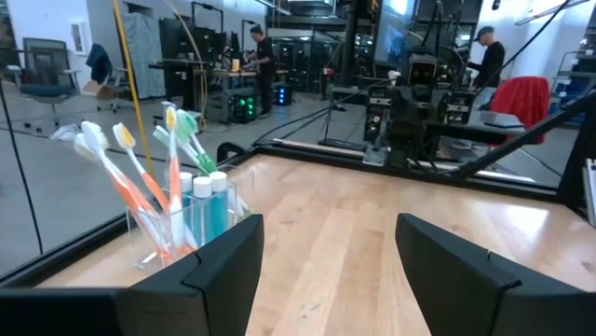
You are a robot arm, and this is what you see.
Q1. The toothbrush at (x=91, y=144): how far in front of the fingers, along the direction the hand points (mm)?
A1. approximately 198 mm

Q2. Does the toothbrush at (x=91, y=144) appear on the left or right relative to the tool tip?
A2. left

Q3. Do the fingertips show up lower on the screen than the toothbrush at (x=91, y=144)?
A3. yes

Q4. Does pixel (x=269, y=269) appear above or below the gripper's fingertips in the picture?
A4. below

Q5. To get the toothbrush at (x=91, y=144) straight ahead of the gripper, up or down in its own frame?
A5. down

